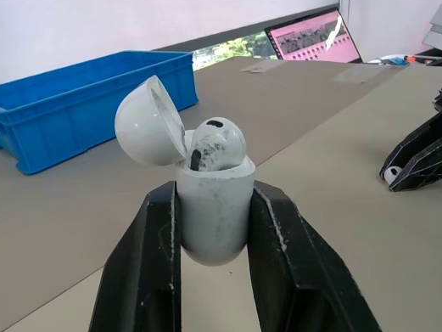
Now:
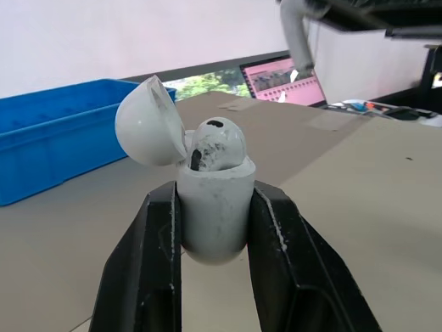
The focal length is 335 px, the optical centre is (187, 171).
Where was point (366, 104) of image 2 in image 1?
[407, 57]
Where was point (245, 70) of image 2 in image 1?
[271, 32]
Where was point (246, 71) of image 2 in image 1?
[272, 34]
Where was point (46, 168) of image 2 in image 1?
[69, 137]
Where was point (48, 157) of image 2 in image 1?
[71, 126]
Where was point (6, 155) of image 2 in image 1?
[30, 126]
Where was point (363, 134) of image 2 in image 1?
[394, 84]
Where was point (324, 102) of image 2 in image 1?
[359, 60]
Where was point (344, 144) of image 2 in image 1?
[372, 96]
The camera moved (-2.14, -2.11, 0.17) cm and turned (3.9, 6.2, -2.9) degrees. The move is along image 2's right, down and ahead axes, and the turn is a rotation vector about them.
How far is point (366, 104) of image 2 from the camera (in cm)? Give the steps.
In image 1: (407, 57)
Lens distortion: small
Without the rotation = (407, 57) rotated by (-3.9, -6.2, 2.9) degrees = (359, 97)
Parallax in x = 359 − 366 = -7 px, too small to triangulate
Depth by eye ≈ 122.5 cm
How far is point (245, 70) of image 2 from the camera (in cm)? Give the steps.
In image 1: (271, 32)
Lens distortion: small
Without the rotation = (271, 32) rotated by (-3.9, -6.2, 2.9) degrees = (238, 64)
Parallax in x = 238 − 245 = -7 px, too small to triangulate
Depth by eye ≈ 102.4 cm
